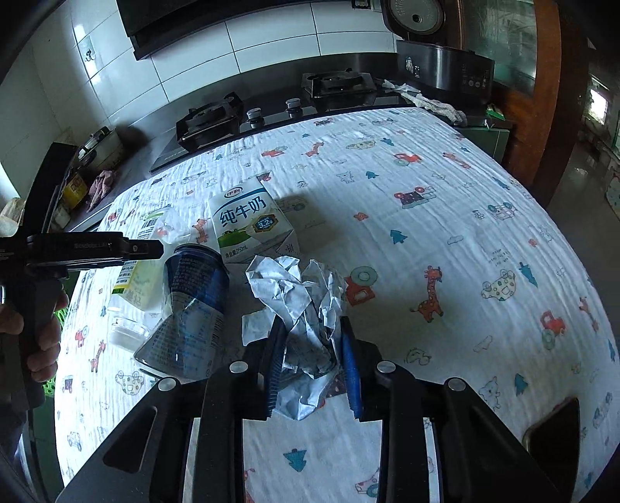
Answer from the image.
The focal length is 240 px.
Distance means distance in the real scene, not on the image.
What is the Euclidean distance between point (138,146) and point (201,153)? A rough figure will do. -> 66 cm
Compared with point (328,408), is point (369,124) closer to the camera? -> Nope
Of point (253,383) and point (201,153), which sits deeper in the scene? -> Point (201,153)
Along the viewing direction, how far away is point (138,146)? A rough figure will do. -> 79 cm
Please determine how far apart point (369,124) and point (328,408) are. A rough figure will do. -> 45 cm
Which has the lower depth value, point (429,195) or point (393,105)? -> Point (429,195)
